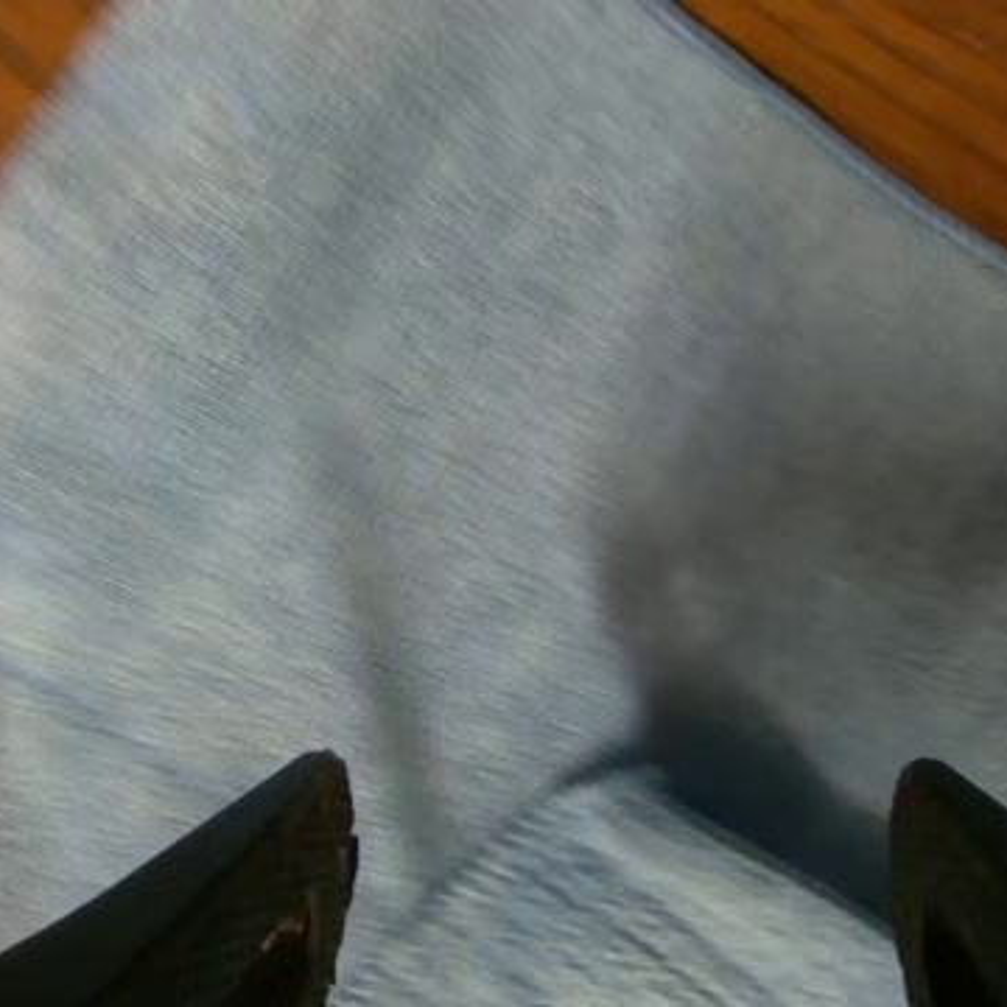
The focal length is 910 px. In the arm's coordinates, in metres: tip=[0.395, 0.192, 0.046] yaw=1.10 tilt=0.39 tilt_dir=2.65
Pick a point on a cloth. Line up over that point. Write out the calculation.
Cloth: pixel (460, 429)
Spot straight below the gripper: (613, 697)
Offset right in the image ≈ -0.025 m
Offset up in the image ≈ 0.043 m
Image right, in the arm's axes = (cos(yaw), sin(yaw)) = (cos(1.10), sin(1.10)) = (0.454, 0.891)
Image up, in the arm's axes = (-sin(yaw), cos(yaw)) = (-0.891, 0.454)
Move = offset right × image right + offset up × image up = -0.025 × (0.454, 0.891) + 0.043 × (-0.891, 0.454) = (-0.050, -0.003) m
Target = tip + move = (0.395, 0.192) + (-0.050, -0.003) = (0.345, 0.189) m
Length of the move = √((-0.050)² + (-0.003)²) = 0.050 m
Lined up before moving (within 0.02 m)? 0.050 ≥ 0.02, so no
